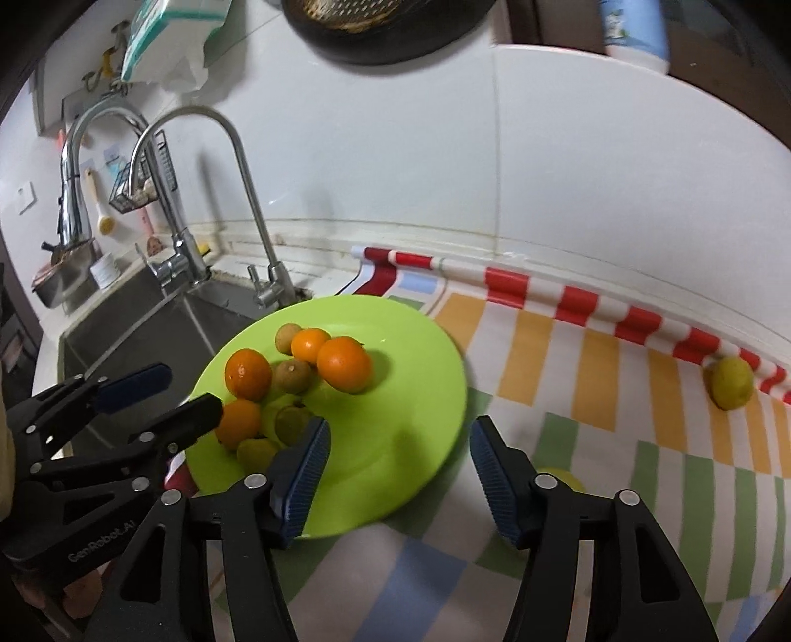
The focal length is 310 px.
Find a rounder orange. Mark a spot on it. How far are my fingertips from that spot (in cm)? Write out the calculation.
Where the fingertips would meet: pixel (401, 424), depth: about 12.9 cm
Rounder orange: pixel (344, 364), depth: about 20.1 cm
Forward = object depth - fingertip depth = 20.1 - 12.9 = 7.2 cm
Right of the fingertips: about -3.8 cm
Down from the fingertips: about -2.0 cm
Straight-line distance = sqrt(forward^2 + right^2 + down^2) = sqrt(7.2^2 + (-3.8)^2 + (-2.0)^2) = 8.4 cm
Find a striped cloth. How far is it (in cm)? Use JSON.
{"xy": [605, 409], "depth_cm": 18.6}
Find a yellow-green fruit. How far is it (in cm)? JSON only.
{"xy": [253, 453], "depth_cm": 16.2}
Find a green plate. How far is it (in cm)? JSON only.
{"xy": [394, 433], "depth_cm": 18.9}
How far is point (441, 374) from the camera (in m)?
0.210
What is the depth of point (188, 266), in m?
0.439
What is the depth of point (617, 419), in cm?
17.7
